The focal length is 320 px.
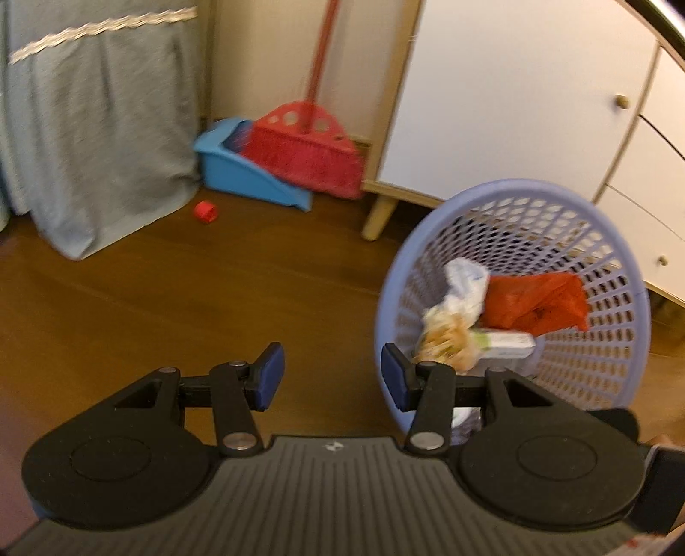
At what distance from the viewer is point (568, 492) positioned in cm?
3.7

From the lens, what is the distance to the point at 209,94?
52.5 centimetres

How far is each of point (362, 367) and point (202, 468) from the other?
1.141 ft

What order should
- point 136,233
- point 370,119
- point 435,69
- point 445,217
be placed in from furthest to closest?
point 370,119
point 136,233
point 435,69
point 445,217

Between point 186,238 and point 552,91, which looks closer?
point 552,91

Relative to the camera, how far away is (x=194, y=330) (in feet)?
1.230

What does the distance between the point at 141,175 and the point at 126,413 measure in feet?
1.686

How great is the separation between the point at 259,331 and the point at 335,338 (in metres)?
0.099

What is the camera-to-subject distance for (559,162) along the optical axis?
0.388 metres

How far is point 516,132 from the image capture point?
0.376m

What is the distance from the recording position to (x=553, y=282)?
0.262 metres

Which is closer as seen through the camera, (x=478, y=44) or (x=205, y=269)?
(x=478, y=44)

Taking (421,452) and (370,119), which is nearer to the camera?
(421,452)

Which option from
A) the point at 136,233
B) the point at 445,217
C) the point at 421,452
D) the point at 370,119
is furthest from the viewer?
the point at 370,119

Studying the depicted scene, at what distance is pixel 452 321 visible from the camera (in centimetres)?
25.9

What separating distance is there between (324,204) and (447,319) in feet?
1.412

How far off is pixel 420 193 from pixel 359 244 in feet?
0.478

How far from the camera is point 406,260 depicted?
240 millimetres

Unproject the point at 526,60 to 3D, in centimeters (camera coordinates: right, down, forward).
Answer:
(25.6, -29.4, 30.0)

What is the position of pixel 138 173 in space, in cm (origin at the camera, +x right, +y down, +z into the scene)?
(-33.4, -17.2, 43.8)

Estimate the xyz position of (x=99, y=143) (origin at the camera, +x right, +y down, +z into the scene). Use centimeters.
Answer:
(-36.7, -20.5, 35.5)

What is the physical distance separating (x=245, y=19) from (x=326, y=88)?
0.877ft

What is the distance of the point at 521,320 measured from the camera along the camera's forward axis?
0.290 m
